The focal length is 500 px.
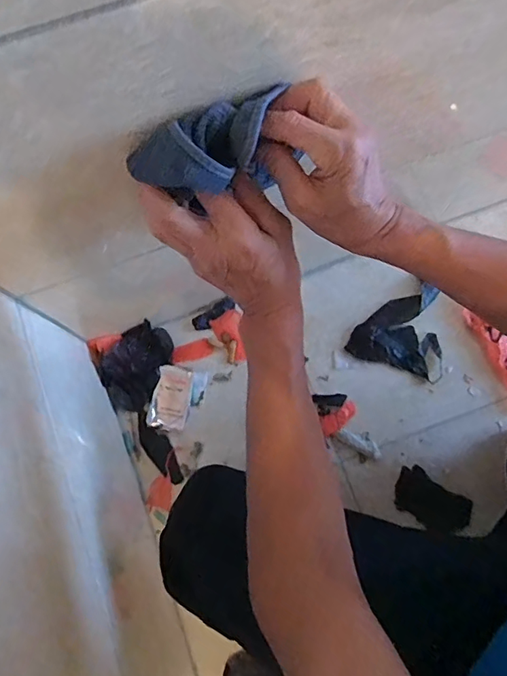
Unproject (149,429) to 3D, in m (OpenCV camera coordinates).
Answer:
(-0.160, 0.140, 0.768)

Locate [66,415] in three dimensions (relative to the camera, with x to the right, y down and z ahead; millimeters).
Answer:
(-210, 87, 565)

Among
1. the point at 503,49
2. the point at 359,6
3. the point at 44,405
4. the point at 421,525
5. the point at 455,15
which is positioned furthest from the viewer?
the point at 421,525

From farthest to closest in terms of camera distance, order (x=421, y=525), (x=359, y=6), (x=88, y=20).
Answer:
(x=421, y=525) > (x=359, y=6) > (x=88, y=20)

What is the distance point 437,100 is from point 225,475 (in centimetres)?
42.4

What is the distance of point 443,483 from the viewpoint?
74.0 centimetres

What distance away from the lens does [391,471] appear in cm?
74.4

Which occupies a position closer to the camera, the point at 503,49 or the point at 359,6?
the point at 359,6

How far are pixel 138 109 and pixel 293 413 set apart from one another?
236 millimetres

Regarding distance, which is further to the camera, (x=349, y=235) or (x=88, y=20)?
(x=349, y=235)

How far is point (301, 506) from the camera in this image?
0.339 m

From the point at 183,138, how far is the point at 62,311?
482 millimetres

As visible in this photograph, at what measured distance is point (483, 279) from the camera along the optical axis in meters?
0.366

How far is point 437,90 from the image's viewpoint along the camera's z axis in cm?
43.1

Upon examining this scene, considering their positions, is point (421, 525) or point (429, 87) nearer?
point (429, 87)

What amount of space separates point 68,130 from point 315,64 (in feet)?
0.572

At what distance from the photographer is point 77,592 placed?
42.9 cm

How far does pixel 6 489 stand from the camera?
0.377 meters

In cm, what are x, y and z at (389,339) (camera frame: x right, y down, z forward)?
(21.2, 0.2, 78.4)

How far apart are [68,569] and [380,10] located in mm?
483

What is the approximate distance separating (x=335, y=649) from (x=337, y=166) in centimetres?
29.7

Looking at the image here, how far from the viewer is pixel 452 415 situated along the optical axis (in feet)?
2.495

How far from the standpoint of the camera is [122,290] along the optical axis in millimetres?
792
